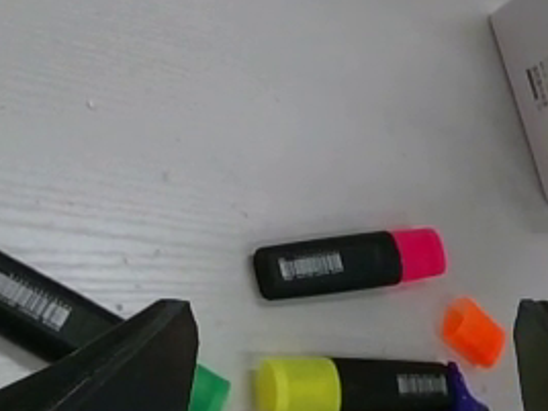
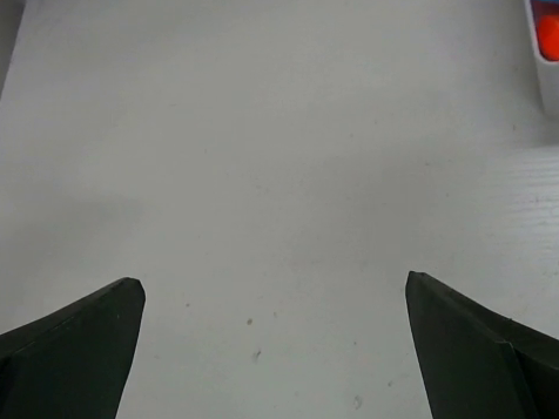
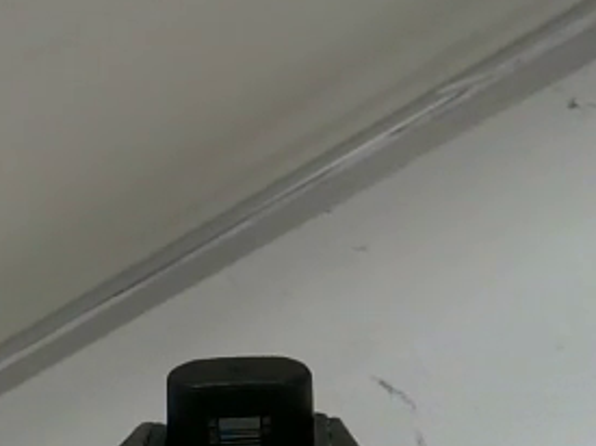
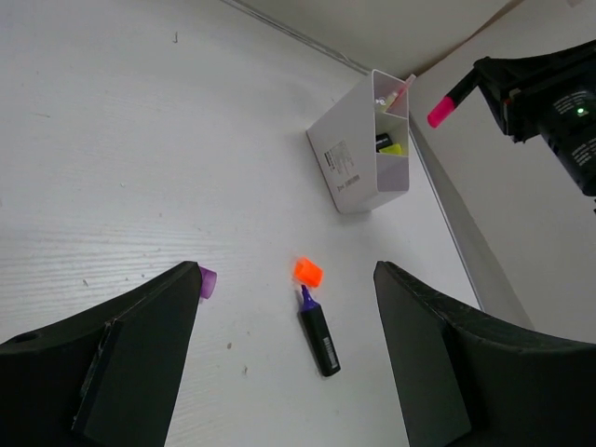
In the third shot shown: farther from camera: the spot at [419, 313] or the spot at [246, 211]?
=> The spot at [246, 211].
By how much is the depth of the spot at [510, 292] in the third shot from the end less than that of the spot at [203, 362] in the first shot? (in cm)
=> 4.4cm.
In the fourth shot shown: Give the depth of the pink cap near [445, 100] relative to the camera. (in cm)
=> 43.9cm.
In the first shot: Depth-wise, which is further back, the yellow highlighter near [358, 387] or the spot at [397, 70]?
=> The spot at [397, 70].
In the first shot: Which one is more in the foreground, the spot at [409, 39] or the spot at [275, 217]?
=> The spot at [275, 217].
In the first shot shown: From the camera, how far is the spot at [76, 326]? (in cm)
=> 28.7cm.
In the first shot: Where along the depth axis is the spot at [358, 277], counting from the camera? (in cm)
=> 36.5cm.
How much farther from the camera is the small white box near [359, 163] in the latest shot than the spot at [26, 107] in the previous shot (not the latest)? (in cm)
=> 7.1cm.
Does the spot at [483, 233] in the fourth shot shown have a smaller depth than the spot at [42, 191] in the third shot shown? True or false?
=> False.
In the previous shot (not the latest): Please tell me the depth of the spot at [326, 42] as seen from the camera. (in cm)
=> 45.4cm.
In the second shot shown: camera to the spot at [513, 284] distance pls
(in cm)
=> 28.1cm.
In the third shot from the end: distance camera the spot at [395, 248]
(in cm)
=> 32.8cm.
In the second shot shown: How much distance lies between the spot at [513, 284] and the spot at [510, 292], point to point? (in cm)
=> 0.6cm.
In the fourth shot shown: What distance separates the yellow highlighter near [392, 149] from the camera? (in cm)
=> 52.8cm.
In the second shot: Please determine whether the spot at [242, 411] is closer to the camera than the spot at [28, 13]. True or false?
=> True.
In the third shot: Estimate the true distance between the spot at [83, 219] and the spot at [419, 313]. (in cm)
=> 19.4cm.
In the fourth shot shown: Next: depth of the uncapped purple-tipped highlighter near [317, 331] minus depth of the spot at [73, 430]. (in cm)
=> 31.7cm.
